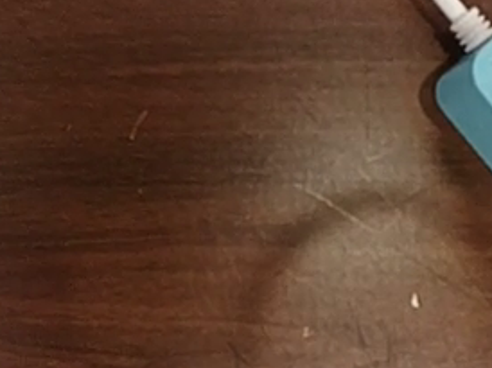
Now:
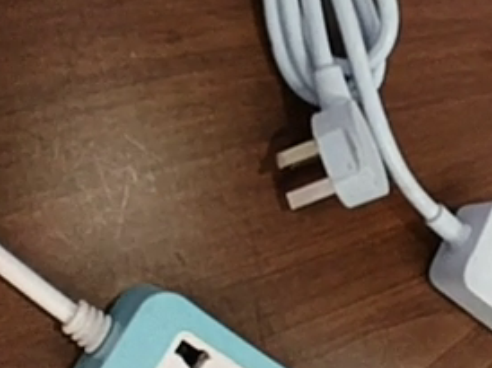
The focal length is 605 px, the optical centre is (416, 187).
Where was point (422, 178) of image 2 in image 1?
out of view
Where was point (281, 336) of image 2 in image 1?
out of view
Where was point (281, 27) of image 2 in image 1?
out of view
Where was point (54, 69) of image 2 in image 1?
out of view
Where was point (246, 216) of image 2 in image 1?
out of view
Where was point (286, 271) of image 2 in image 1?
out of view
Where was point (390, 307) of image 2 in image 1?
out of view
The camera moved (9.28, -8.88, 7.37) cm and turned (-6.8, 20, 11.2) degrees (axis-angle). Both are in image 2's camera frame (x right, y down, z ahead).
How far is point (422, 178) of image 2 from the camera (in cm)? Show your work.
In image 1: out of view, so can't triangulate
Depth ≈ 26.8 cm
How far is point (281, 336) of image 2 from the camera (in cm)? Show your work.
In image 1: out of view, so can't triangulate
Depth ≈ 21.8 cm
